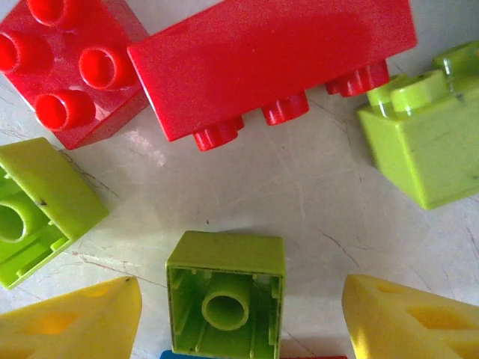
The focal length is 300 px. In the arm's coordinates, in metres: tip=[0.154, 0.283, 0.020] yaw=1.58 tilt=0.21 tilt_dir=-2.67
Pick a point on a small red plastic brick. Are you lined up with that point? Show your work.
Small red plastic brick: pixel (63, 56)
Spot straight below the gripper: (240, 291)
Offset right in the image ≈ -0.039 m
Offset up in the image ≈ 0.069 m
Image right, in the arm's axes = (cos(yaw), sin(yaw)) = (cos(1.58), sin(1.58)) = (-0.009, 1.000)
Image up, in the arm's axes = (-sin(yaw), cos(yaw)) = (-1.000, -0.009)
Move = offset right × image right + offset up × image up = -0.039 × (-0.009, 1.000) + 0.069 × (-1.000, -0.009) = (-0.069, -0.040) m
New position = tip + move = (0.154, 0.283) + (-0.069, -0.040) = (0.085, 0.243) m
Distance to move = √((-0.069)² + (-0.040)²) = 0.080 m
Lined up (within 0.02 m)? 0.080 ≥ 0.02, so no
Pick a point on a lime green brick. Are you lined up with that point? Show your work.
Lime green brick: pixel (227, 278)
Spot straight below the gripper: (240, 291)
Offset right in the image ≈ -0.003 m
Offset up in the image ≈ 0.009 m
Image right, in the arm's axes = (cos(yaw), sin(yaw)) = (cos(1.58), sin(1.58)) = (-0.009, 1.000)
Image up, in the arm's axes = (-sin(yaw), cos(yaw)) = (-1.000, -0.009)
Move = offset right × image right + offset up × image up = -0.003 × (-0.009, 1.000) + 0.009 × (-1.000, -0.009) = (-0.009, -0.003) m
New position = tip + move = (0.154, 0.283) + (-0.009, -0.003) = (0.145, 0.280) m
Distance to move = √((-0.009)² + (-0.003)²) = 0.009 m
Lined up (within 0.02 m)? 0.009 < 0.02, so yes
